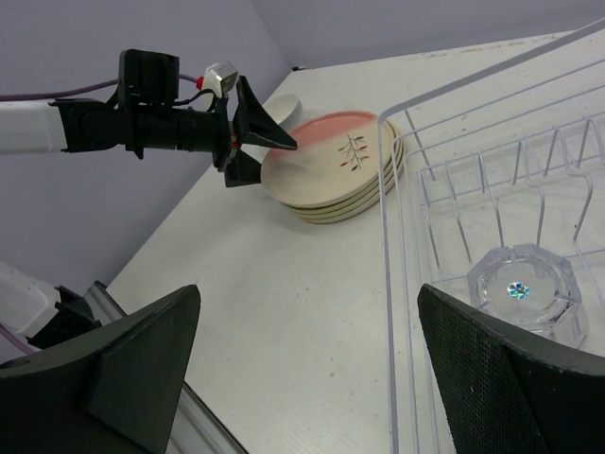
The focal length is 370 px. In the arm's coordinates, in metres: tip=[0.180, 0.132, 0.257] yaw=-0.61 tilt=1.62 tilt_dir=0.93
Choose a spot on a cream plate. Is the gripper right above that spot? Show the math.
Cream plate: at (331, 167)
Spot straight below the gripper: (460, 429)
Error right in the image ≈ -0.086 m
Error up in the image ≈ 0.373 m
Image right, in the arm's axes = (cos(yaw), sin(yaw)) = (cos(-0.61), sin(-0.61)) = (0.820, -0.573)
Image up, in the arm's axes = (-sin(yaw), cos(yaw)) = (0.573, 0.820)
Move = error right × image right + error up × image up = -0.086 × (0.820, -0.573) + 0.373 × (0.573, 0.820) = (0.143, 0.355) m
Goal = tip + move = (0.180, 0.132) + (0.143, 0.355) = (0.323, 0.487) m
Distance to move = √(0.143² + 0.355²) = 0.383 m
Lined up (within 0.02 m)? 0.383 ≥ 0.02, so no
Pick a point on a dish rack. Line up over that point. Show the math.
Dish rack: at (505, 169)
Spot straight below the gripper: (460, 429)
Error right in the image ≈ 0.127 m
Error up in the image ≈ 0.269 m
Image right, in the arm's axes = (cos(yaw), sin(yaw)) = (cos(-0.61), sin(-0.61)) = (0.820, -0.573)
Image up, in the arm's axes = (-sin(yaw), cos(yaw)) = (0.573, 0.820)
Move = error right × image right + error up × image up = 0.127 × (0.820, -0.573) + 0.269 × (0.573, 0.820) = (0.258, 0.148) m
Goal = tip + move = (0.180, 0.132) + (0.258, 0.148) = (0.438, 0.280) m
Distance to move = √(0.258² + 0.148²) = 0.297 m
Lined up before moving (within 0.02 m)? 0.297 ≥ 0.02, so no
